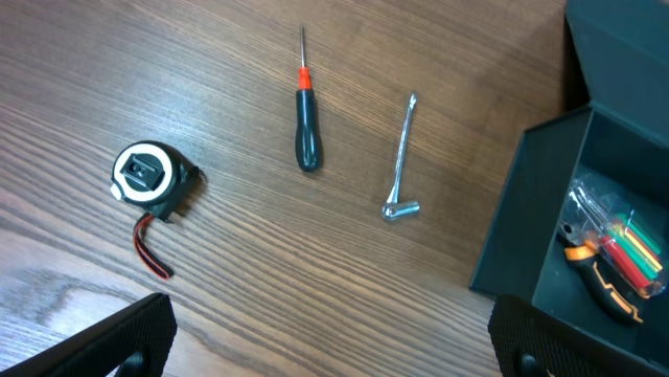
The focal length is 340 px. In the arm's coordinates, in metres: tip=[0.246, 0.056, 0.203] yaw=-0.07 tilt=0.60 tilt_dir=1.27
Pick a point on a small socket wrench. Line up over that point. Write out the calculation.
Small socket wrench: pixel (395, 209)
Going straight down, the gripper lands at: (296, 255)
Offset right in the image ≈ 0.090 m
Offset up in the image ≈ 0.041 m
Image right, in the arm's axes = (cos(yaw), sin(yaw)) = (cos(-0.07), sin(-0.07)) = (0.998, -0.070)
Image up, in the arm's axes = (-sin(yaw), cos(yaw)) = (0.070, 0.998)
Move = offset right · image right + offset up · image up = 0.090 · (0.998, -0.070) + 0.041 · (0.070, 0.998) = (0.093, 0.035) m
New position = tip + move = (0.246, 0.056) + (0.093, 0.035) = (0.339, 0.091) m
Length of the move = √(0.093² + 0.035²) = 0.099 m
Lined up already (within 0.02 m)? 0.099 ≥ 0.02, so no
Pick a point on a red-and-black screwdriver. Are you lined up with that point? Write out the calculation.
Red-and-black screwdriver: pixel (307, 139)
Going straight down, the gripper lands at: (296, 255)
Offset right in the image ≈ 0.007 m
Offset up in the image ≈ 0.103 m
Image right, in the arm's axes = (cos(yaw), sin(yaw)) = (cos(-0.07), sin(-0.07)) = (0.998, -0.070)
Image up, in the arm's axes = (-sin(yaw), cos(yaw)) = (0.070, 0.998)
Move = offset right · image right + offset up · image up = 0.007 · (0.998, -0.070) + 0.103 · (0.070, 0.998) = (0.014, 0.102) m
New position = tip + move = (0.246, 0.056) + (0.014, 0.102) = (0.260, 0.158) m
Length of the move = √(0.014² + 0.102²) = 0.103 m
Lined up (within 0.02 m)? 0.103 ≥ 0.02, so no
